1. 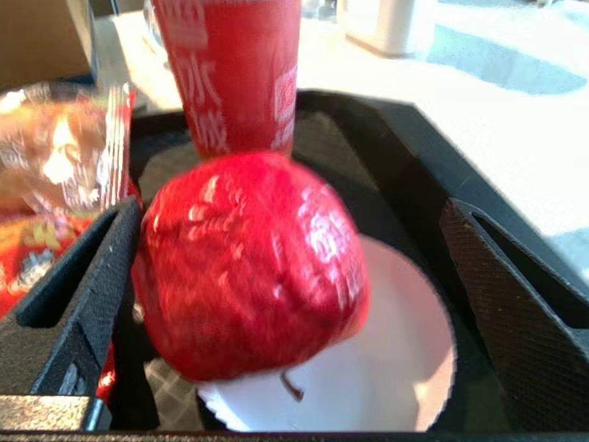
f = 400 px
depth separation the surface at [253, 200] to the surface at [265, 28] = 6 cm.
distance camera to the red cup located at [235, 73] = 19 cm.
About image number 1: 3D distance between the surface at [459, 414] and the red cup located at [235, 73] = 17 cm.
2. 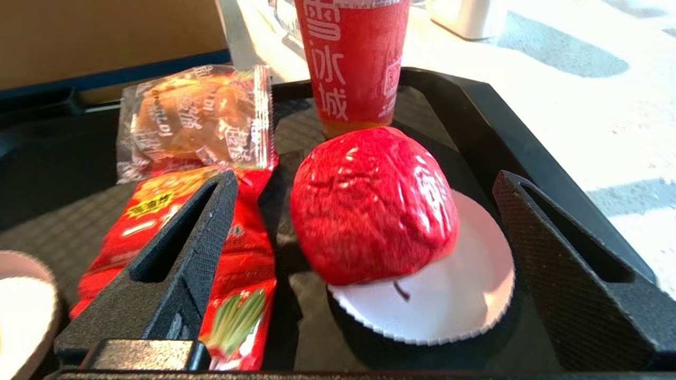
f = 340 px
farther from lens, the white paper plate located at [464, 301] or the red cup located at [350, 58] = The red cup.
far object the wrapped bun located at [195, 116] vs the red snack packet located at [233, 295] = The wrapped bun.
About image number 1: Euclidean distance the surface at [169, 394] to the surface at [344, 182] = 16 cm.
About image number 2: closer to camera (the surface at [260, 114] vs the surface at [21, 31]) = The surface at [260, 114].
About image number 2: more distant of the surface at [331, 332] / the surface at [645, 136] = The surface at [645, 136].
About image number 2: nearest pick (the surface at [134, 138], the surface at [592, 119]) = The surface at [134, 138].
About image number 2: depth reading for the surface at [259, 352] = 16 cm.
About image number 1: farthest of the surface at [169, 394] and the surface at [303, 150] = The surface at [303, 150].
